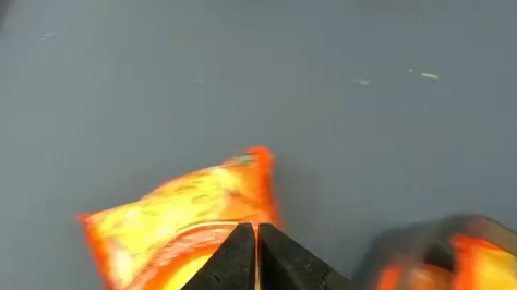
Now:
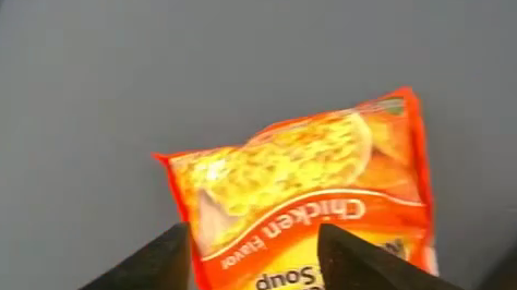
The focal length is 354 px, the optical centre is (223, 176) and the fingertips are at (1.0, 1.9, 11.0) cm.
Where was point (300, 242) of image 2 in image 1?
[183, 266]
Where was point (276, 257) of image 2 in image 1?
[167, 281]
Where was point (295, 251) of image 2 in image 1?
[179, 274]
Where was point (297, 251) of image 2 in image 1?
[180, 274]
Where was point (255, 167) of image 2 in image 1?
[148, 215]
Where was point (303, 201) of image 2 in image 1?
[183, 235]
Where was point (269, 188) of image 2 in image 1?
[159, 229]
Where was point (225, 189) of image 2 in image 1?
[128, 234]
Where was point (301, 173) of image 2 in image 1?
[180, 215]
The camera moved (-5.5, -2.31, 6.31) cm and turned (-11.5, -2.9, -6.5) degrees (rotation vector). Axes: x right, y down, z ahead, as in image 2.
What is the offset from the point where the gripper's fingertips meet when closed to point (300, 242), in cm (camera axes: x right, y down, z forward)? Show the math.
Match in image 1: (183, 266)
Lens distortion: small
Corrected for the turn = (183, 266) rotated by (11.5, 2.9, 6.5) degrees = (196, 189)
Shift in x = 196 − 300 = -104 px
Pixels from centre = 196 − 223 = -27 px
Depth = (focal length × move right − pixels from centre × move ahead) / shift = (354 × (-5.5) − (-27) × 6.31) / (-104) = (-1947 − (-170.37)) / (-104) = -1776.63 / (-104) = 17.1 cm
Right of the camera = (x − centre x) × depth / focal length = (300 − 223) × 17.1 / 354 = 3.7 cm
Down from the camera = (y − centre y) × depth / focal length = (242 − 176) × 17.1 / 354 = 3.2 cm
From the fingertips = (right, down, depth) − fingertips = (3.7, 3.2, 17.1) − (1.0, 1.9, 11.0) = (2.7, 1.3, 6.1) cm
Between the fingers? no
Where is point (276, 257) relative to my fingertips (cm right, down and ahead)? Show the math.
Match in image 1: (167, 281)
Lens distortion: small
Corrected for the turn = (167, 281) rotated by (11.5, 2.9, 6.5) degrees = (180, 201)
Shift in x = 180 − 276 = -96 px
Pixels from centre = 180 − 223 = -43 px
Depth = (focal length × move right − pixels from centre × move ahead) / shift = (354 × (-5.5) − (-43) × 6.31) / (-96) = (-1947 − (-271.33)) / (-96) = -1675.67 / (-96) = 17.5 cm
Right of the camera = (x − centre x) × depth / focal length = (276 − 223) × 17.5 / 354 = 2.6 cm
Down from the camera = (y − centre y) × depth / focal length = (257 − 176) × 17.5 / 354 = 4.0 cm
From the fingertips = (right, down, depth) − fingertips = (2.6, 4.0, 17.5) − (1.0, 1.9, 11.0) = (1.6, 2.1, 6.5) cm
Between the fingers? no
